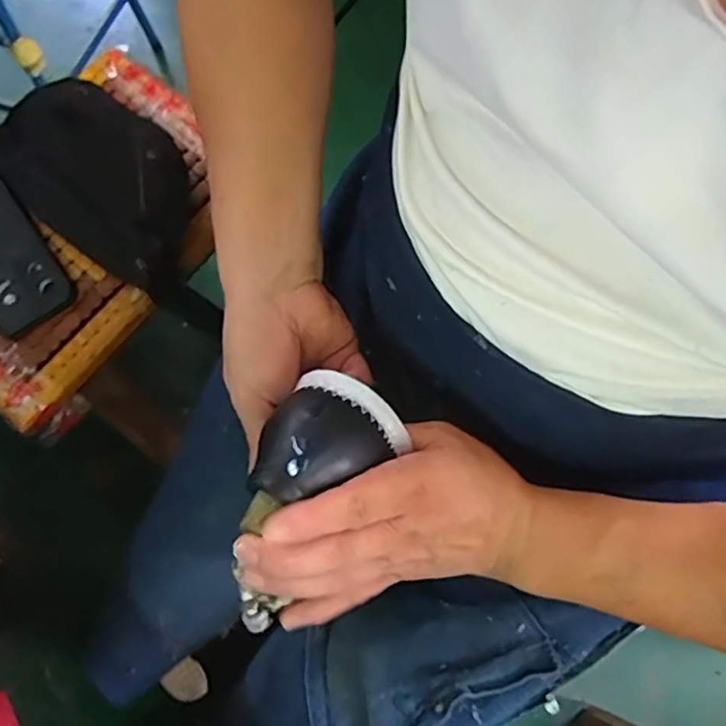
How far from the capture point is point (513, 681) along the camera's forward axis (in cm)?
39.8

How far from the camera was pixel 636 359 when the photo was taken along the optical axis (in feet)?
0.928

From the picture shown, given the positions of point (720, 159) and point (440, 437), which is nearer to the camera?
point (720, 159)

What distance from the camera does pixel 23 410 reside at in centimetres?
54.3

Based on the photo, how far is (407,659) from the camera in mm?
410

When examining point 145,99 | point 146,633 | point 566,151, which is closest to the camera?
point 566,151

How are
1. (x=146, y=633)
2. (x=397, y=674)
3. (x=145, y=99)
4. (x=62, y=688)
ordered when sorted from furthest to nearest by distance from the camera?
(x=62, y=688), (x=145, y=99), (x=146, y=633), (x=397, y=674)

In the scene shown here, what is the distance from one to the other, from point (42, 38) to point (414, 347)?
1271 millimetres

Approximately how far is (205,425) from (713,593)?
13.85 inches

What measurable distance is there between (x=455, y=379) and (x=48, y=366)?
0.394 metres

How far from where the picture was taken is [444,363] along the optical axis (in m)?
0.367

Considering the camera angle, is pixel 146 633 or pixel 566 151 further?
pixel 146 633

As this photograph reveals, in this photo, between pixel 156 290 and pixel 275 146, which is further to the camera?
pixel 156 290

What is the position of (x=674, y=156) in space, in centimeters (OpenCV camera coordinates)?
(10.9, -7.2, 21.7)

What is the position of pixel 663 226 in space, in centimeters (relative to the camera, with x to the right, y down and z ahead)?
(11.4, -5.2, 23.4)

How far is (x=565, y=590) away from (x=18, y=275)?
53.7cm

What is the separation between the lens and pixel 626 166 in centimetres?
22.9

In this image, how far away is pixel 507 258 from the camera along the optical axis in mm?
290

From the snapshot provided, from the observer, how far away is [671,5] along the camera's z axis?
196mm

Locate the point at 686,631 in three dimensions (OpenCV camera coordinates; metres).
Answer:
(0.169, 0.141, 0.318)

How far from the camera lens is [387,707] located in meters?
0.406

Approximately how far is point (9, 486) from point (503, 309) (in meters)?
0.978

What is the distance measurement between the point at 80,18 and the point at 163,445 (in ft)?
3.387
